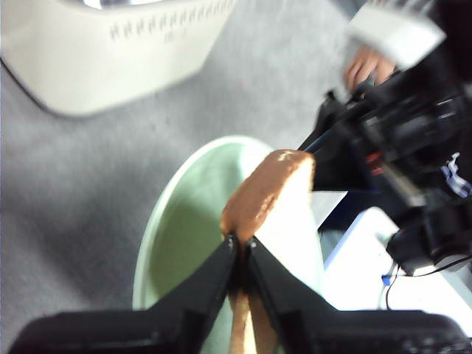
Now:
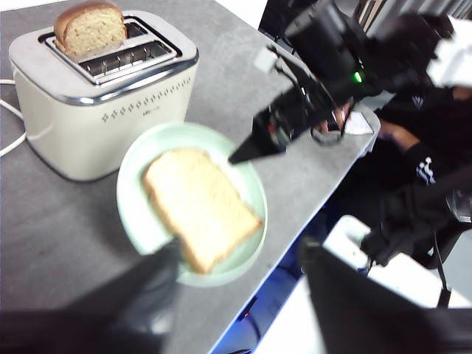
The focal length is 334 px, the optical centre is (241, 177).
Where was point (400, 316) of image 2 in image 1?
on the gripper
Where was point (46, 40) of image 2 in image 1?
out of view
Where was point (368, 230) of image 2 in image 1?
[396, 230]
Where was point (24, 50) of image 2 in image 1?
out of view
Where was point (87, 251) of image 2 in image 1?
[63, 212]
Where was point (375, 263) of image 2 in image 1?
[401, 271]
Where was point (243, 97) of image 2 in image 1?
[274, 43]
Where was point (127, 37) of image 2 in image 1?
out of view
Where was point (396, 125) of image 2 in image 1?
hidden
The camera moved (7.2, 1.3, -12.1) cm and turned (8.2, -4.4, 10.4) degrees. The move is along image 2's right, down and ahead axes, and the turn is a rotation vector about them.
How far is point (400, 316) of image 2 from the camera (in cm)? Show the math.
Match in image 1: it moves with the camera, so can't triangulate
Estimated depth ≈ 6.7 cm
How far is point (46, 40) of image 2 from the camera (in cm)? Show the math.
Match in image 1: out of view, so can't triangulate
Estimated depth ≈ 43.6 cm
